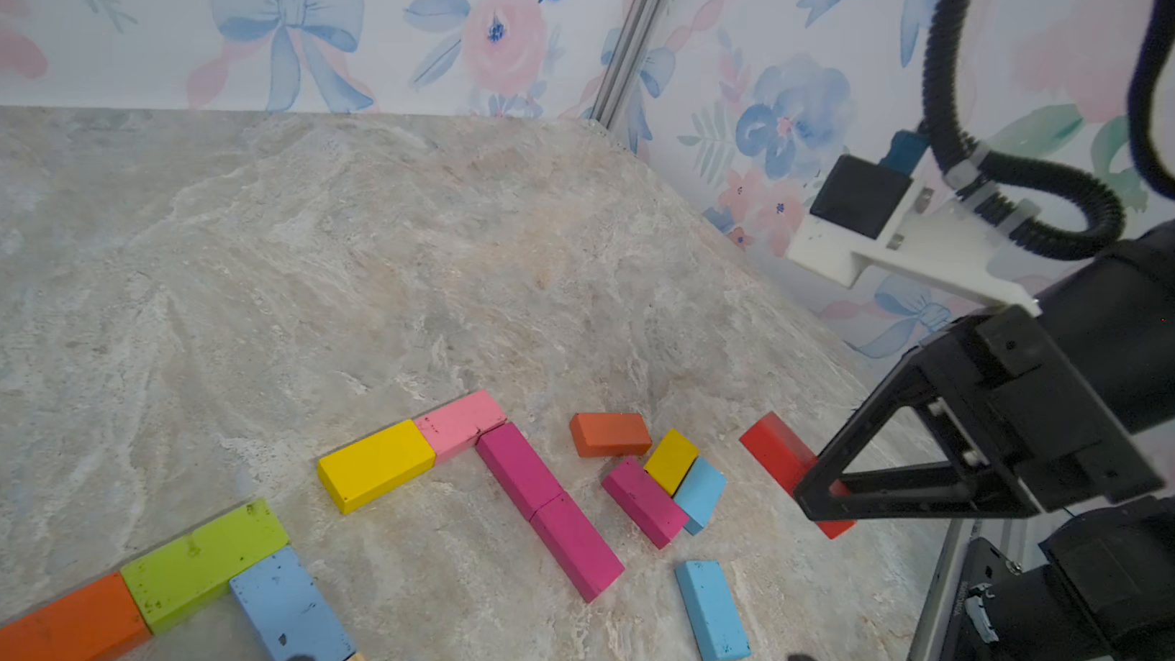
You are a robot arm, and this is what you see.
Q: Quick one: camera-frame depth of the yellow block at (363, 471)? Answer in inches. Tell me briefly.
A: 10.6 inches.
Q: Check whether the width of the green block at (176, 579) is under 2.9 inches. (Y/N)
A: Y
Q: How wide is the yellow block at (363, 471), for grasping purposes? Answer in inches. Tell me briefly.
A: That'd be about 1.3 inches.
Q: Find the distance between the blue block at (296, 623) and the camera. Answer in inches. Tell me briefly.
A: I'd estimate 8.5 inches.
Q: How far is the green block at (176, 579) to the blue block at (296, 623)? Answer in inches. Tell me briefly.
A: Just about 2.1 inches.
